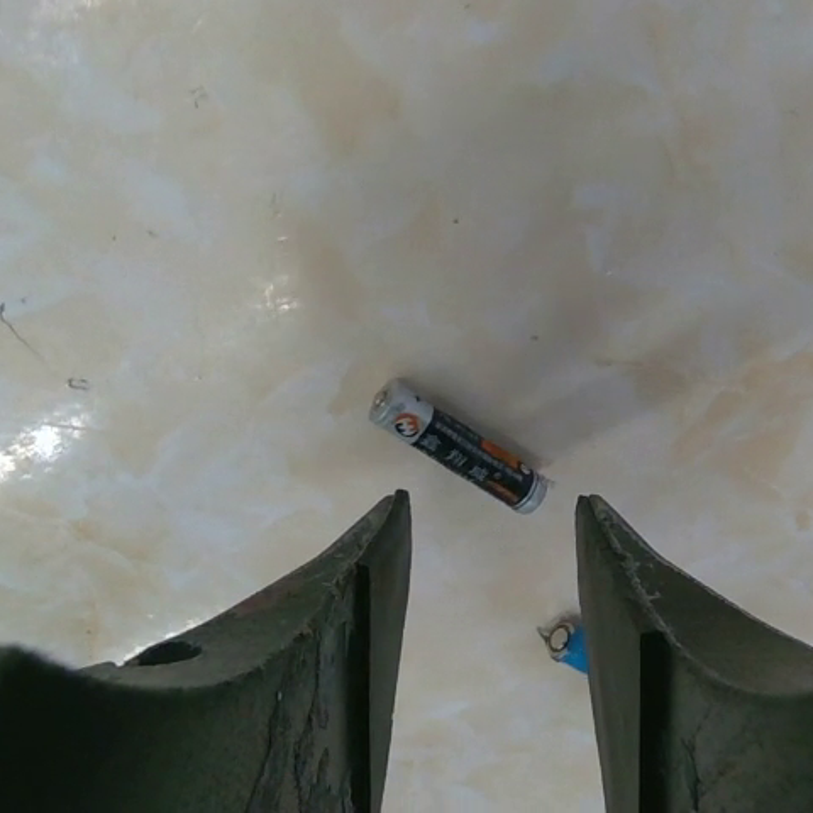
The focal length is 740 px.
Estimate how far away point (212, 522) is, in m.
0.17
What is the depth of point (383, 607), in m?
0.11
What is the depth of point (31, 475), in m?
0.15
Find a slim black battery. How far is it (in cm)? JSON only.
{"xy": [458, 446], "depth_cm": 15.5}
